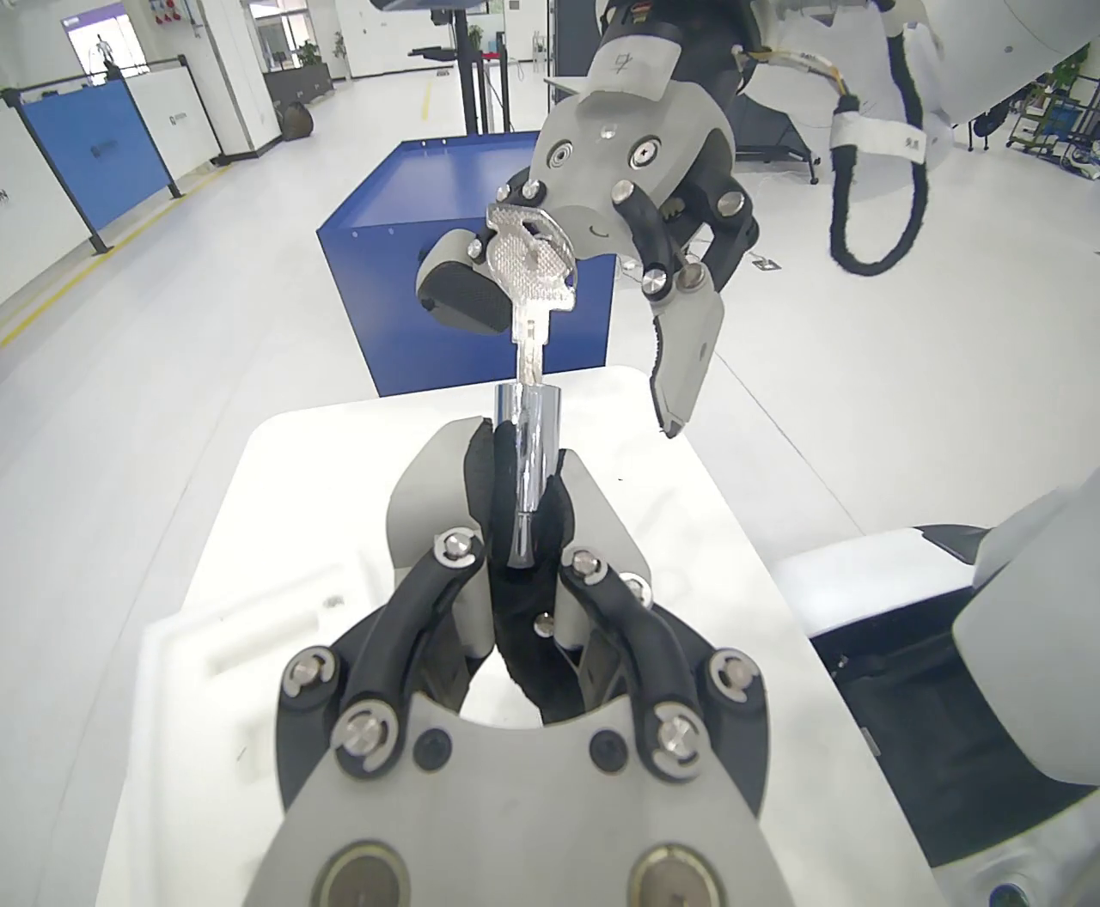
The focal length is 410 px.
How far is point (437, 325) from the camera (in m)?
0.630
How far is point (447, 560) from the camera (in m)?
0.082
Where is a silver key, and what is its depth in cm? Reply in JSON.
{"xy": [533, 265], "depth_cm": 12.4}
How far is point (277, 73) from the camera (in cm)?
488.3
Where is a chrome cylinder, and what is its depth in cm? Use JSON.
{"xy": [533, 407], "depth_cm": 11.1}
